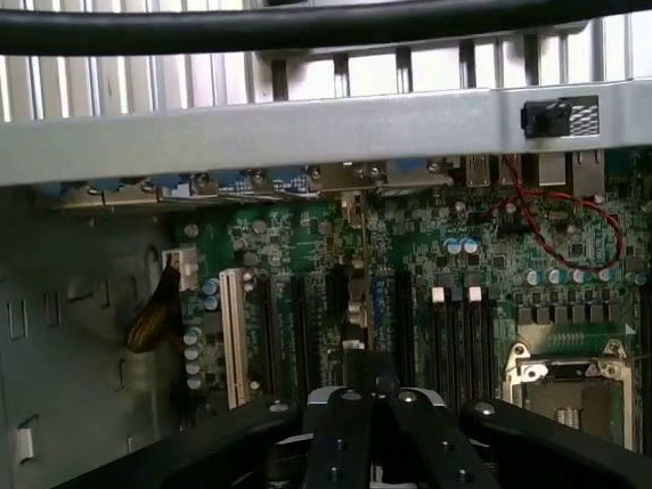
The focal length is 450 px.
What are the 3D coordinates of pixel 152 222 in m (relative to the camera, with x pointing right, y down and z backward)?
(-0.101, -0.013, -0.263)

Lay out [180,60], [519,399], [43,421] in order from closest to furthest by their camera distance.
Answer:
1. [43,421]
2. [519,399]
3. [180,60]

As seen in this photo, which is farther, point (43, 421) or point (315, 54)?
point (315, 54)

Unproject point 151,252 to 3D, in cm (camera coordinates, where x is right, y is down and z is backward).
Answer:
(-10.1, 0.5, -26.2)

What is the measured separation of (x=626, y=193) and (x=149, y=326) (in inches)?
10.63

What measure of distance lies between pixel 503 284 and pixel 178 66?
0.24m

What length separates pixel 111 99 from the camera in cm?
28.9

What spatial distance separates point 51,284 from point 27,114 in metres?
0.18

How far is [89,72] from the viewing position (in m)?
0.29

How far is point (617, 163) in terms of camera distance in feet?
0.82

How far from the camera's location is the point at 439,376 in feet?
0.88

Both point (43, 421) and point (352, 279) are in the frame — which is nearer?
point (43, 421)

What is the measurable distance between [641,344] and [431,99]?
0.781 feet

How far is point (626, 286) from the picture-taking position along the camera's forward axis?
0.26 metres

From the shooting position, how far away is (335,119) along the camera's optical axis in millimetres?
114

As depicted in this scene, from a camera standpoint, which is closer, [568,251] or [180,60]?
[568,251]

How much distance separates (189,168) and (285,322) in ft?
0.56

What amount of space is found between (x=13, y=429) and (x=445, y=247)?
0.22 metres

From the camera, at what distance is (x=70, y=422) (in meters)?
0.18

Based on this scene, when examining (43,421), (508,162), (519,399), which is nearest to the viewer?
(43,421)

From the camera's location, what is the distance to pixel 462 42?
27.6 centimetres

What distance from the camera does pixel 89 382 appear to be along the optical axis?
0.648ft

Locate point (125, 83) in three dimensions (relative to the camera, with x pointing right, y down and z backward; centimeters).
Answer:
(-12.9, -10.4, -28.8)
